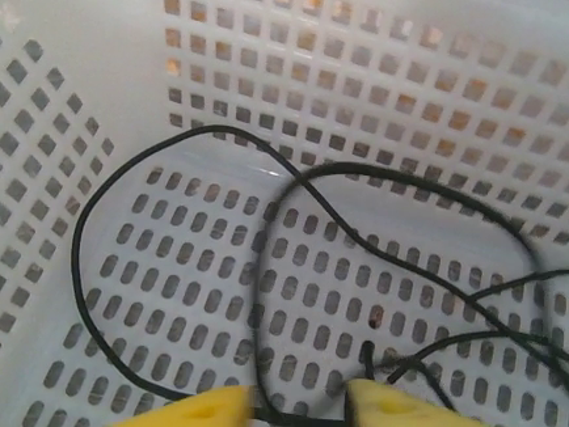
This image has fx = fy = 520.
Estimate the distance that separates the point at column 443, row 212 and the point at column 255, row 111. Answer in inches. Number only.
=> 3.8
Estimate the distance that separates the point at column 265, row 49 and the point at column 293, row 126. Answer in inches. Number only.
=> 1.6
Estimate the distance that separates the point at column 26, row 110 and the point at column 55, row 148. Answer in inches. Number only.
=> 0.8
